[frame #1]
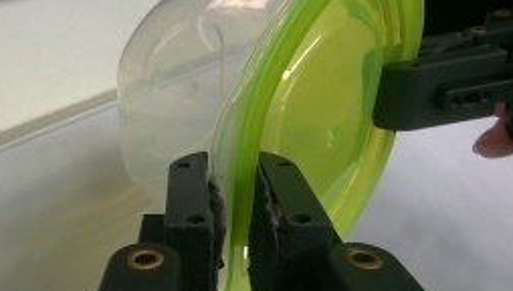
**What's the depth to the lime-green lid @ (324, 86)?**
15.2 centimetres

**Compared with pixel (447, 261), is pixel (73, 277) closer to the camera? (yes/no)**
Yes

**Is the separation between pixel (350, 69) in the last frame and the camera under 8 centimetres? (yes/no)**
No

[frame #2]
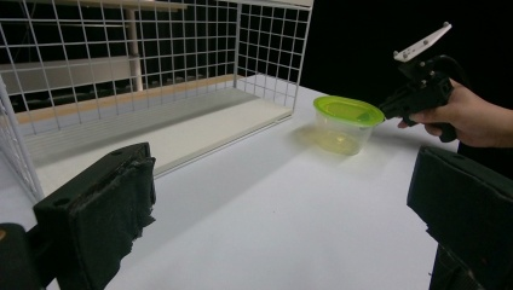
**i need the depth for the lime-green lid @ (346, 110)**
43.9 centimetres

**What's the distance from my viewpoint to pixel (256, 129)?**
42.8 centimetres

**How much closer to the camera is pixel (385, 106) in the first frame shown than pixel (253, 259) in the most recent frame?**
5.3 centimetres

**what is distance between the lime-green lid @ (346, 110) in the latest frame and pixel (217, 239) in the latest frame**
31.1 centimetres

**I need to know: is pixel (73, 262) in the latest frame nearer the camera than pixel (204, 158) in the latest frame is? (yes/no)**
Yes

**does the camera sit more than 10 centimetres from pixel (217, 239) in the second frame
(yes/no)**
Yes

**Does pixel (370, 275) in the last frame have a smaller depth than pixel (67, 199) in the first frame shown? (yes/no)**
No

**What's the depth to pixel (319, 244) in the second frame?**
24.2 centimetres

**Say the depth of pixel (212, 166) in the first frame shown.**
10.3 centimetres

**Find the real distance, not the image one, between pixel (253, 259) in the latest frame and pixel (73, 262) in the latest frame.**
18.1 centimetres

